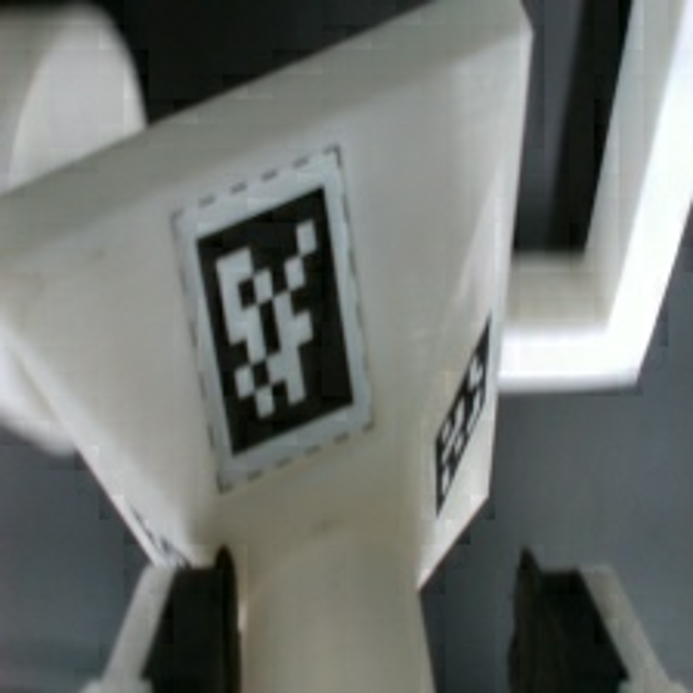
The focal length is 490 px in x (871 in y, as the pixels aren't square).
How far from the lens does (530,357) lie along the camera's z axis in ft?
0.699

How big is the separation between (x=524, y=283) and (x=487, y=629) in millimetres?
190

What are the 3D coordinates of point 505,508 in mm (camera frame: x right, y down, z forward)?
(96, 58, 303)

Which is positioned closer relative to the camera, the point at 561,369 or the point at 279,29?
the point at 279,29

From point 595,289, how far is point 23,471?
1.021 feet

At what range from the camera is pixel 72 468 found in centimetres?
28.4

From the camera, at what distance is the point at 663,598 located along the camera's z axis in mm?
340

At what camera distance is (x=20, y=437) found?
274mm

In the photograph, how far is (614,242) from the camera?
20.1 cm

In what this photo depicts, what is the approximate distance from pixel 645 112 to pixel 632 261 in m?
0.034

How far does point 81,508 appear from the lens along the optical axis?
29.7 cm

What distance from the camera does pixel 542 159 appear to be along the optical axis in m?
0.210

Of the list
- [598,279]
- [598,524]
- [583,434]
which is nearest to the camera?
[598,279]

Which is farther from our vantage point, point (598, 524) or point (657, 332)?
point (598, 524)

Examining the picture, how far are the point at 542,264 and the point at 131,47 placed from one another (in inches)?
7.22

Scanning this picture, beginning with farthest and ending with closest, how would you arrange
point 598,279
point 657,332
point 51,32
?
point 657,332
point 598,279
point 51,32

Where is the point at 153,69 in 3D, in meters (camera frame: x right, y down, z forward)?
(-0.080, -0.061, 0.197)

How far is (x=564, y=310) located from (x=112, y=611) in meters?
0.305

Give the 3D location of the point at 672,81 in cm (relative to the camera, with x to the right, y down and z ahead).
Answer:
(10.9, -4.9, 16.5)

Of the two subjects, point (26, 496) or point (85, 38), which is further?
point (26, 496)

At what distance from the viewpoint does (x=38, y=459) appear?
0.923 ft

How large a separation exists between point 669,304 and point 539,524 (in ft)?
0.354

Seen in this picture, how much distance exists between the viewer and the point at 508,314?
21.3cm
